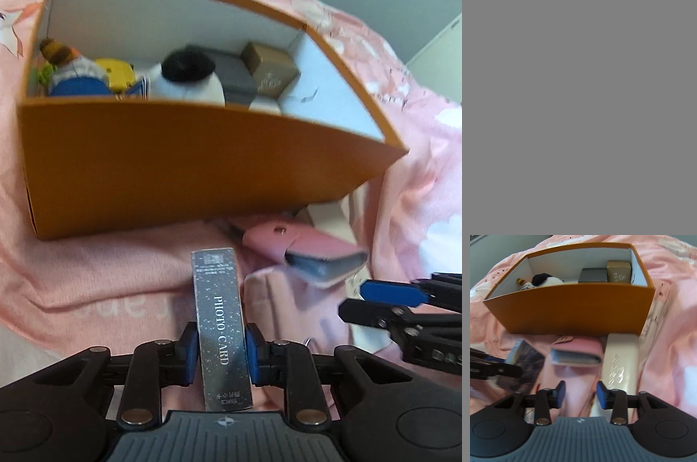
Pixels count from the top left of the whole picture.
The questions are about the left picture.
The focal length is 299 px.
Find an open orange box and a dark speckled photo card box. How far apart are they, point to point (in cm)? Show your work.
Open orange box: pixel (185, 172), depth ~ 15.6 cm
Dark speckled photo card box: pixel (220, 304), depth ~ 14.0 cm
Gap in the image plane ~ 7.1 cm
Depth gap = 15.6 - 14.0 = 1.6 cm
Total distance = sqrt(gap in the image plane**2 + depth gap**2) = sqrt(7.1**2 + 1.6**2) = 7.3 cm
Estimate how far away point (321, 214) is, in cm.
28.0
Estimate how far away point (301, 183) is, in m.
0.224
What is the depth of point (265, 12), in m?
0.241
